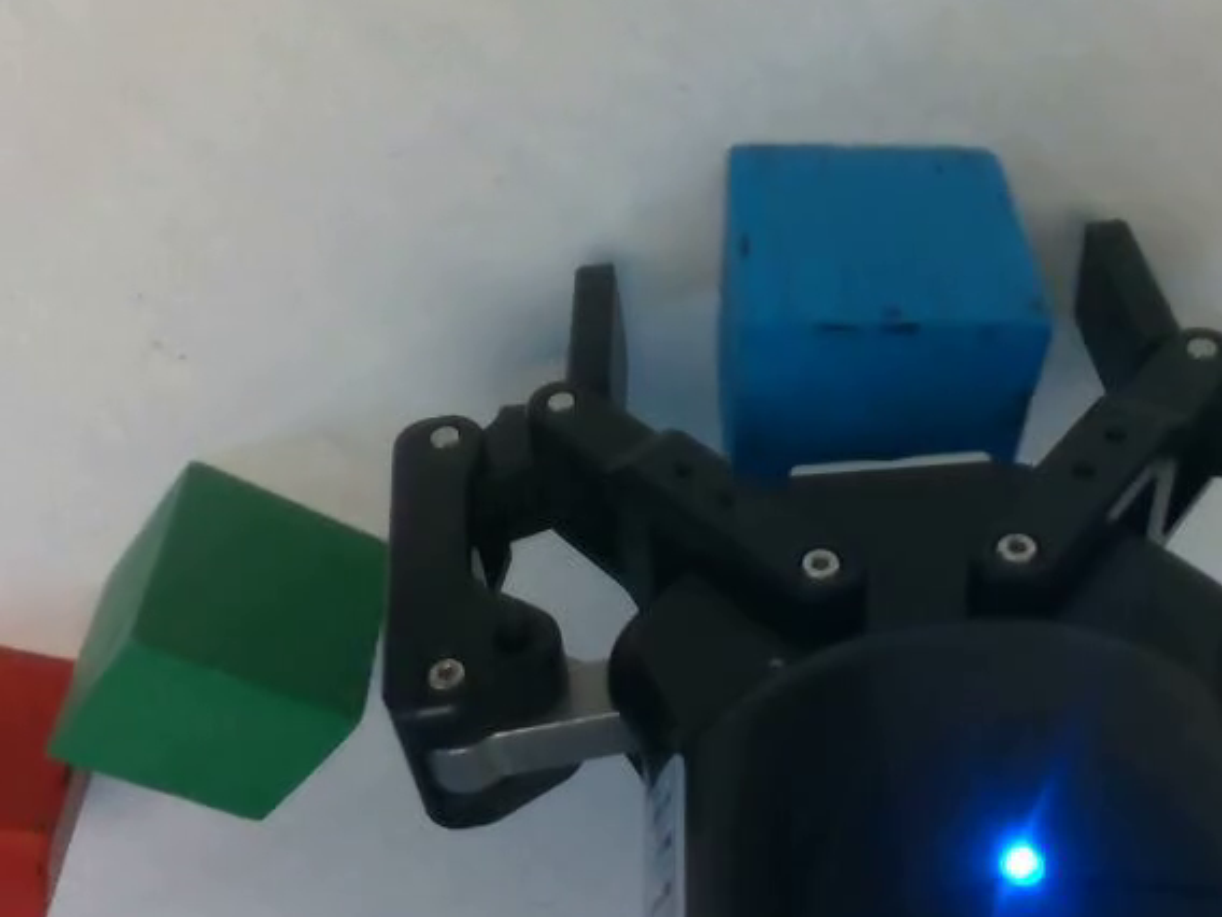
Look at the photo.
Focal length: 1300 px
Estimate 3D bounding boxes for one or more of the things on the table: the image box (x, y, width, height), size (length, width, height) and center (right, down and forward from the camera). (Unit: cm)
- blue cube: [719, 144, 333, 336]; [5.1, 3.1, 5.3]; [4.4, -2.8, 22.6] cm

